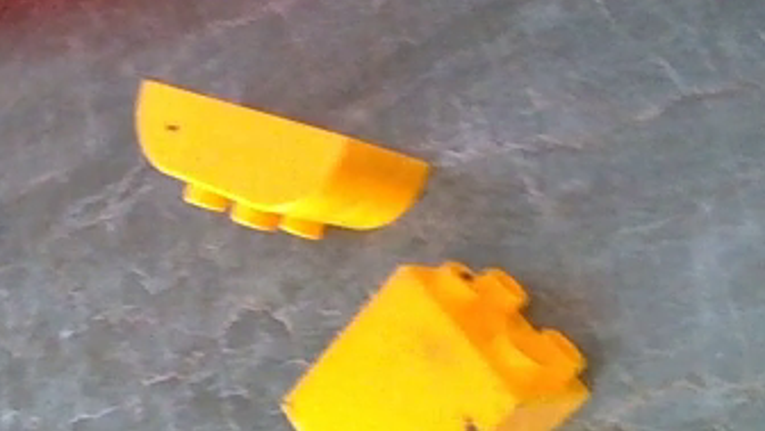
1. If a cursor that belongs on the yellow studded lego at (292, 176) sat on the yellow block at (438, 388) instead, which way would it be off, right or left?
Right
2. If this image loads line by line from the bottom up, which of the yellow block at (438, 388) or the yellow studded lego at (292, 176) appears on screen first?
The yellow block
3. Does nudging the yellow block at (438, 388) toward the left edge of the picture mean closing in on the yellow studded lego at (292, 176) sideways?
Yes
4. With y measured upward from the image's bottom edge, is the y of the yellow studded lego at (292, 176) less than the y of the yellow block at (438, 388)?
No
